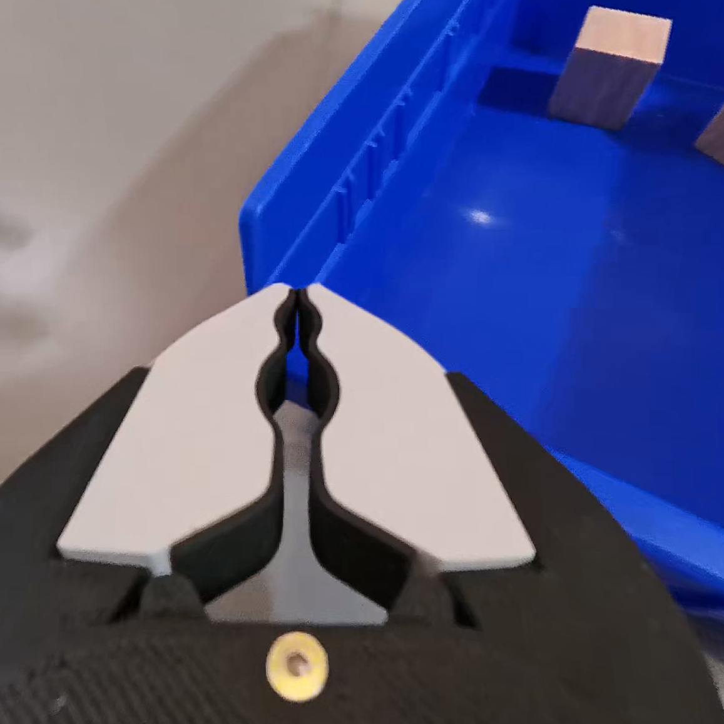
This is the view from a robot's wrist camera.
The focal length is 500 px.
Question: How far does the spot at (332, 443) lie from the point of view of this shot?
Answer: 0.083 m

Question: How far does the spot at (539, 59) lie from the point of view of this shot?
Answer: 0.305 m

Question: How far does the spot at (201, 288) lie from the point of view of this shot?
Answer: 0.226 m

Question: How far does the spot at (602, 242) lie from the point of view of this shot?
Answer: 0.247 m

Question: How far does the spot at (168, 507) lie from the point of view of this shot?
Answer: 0.070 m

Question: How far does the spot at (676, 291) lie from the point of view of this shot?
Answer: 0.237 m

